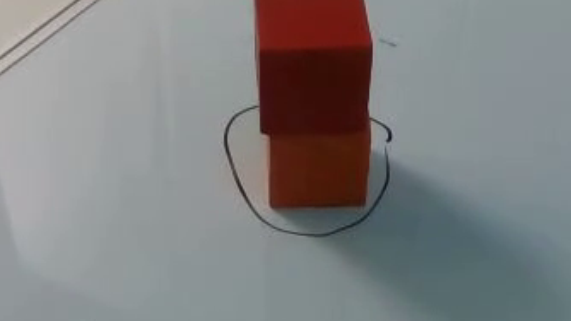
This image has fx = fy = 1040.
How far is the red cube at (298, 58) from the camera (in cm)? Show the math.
Real size ≈ 5.0 cm
Endpoints: (257, 60), (371, 56)
Apparent size = sqrt((371 - 257)^2 + (60 - 56)^2) = 114 px
Depth = focal length * real size / apparent size = 1040 * 5.0 / 114 = 45.6 cm
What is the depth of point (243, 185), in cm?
54.4
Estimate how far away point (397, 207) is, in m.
0.535
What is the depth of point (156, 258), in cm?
51.2
